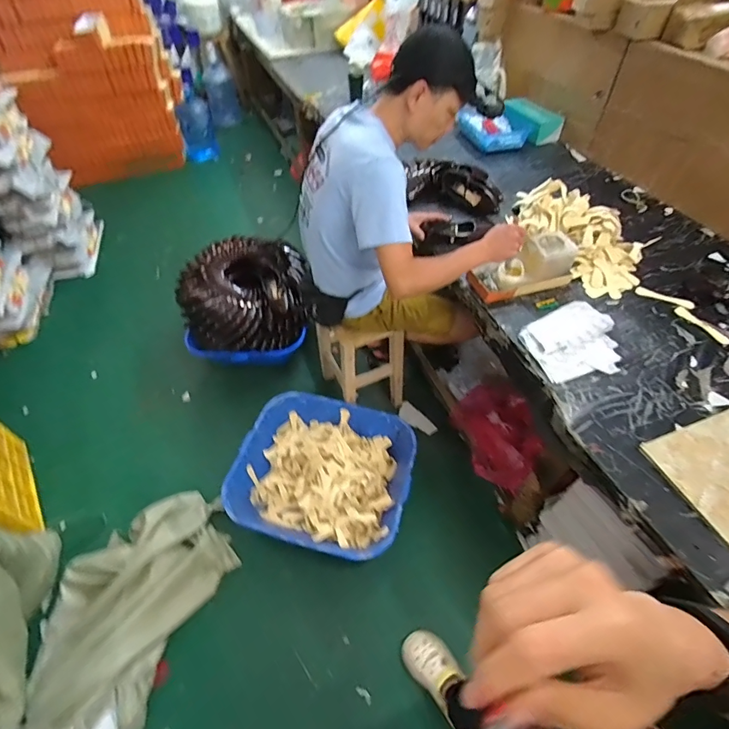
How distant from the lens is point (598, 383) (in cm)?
98.3

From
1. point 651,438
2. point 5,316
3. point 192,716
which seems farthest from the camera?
point 5,316

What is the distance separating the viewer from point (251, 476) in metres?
1.495

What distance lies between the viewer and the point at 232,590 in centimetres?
136.8

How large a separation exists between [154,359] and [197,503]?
2.755 feet

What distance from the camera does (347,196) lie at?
40.06 inches

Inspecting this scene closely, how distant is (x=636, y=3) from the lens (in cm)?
145.2

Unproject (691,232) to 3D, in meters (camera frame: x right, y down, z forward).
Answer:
(1.050, -0.425, 1.352)

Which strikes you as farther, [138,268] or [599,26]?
[138,268]

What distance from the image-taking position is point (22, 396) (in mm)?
1909

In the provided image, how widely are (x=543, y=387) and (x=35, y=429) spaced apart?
6.438 ft

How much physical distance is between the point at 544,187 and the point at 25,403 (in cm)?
229.4

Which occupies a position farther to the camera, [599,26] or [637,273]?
[599,26]

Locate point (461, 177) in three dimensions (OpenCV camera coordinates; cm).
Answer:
(34.5, -66.2, 149.0)

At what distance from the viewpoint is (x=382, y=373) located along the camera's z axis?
5.337ft

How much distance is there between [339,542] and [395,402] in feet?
2.040

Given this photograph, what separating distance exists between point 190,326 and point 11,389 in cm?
94.1

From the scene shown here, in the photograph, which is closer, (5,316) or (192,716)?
(192,716)

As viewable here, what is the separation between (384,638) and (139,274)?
7.477 feet

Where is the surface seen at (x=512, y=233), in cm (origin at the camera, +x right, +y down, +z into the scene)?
(36.8, -32.5, 104.5)

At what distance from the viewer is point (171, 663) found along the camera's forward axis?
1.223 meters

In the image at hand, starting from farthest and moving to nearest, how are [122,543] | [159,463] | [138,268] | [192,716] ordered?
1. [138,268]
2. [159,463]
3. [122,543]
4. [192,716]

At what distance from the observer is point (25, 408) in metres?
1.833
